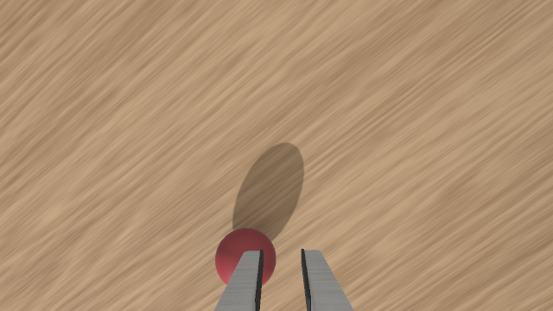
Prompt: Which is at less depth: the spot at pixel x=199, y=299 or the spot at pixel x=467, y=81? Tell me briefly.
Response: I'd say the spot at pixel x=467, y=81.

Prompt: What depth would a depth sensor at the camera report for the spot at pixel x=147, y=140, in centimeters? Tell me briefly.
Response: Looks like 22.8 centimetres.

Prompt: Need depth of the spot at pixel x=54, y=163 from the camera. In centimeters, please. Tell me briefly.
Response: Maybe 23.1 centimetres.

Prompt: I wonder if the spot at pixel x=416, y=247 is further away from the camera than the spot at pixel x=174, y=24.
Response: yes

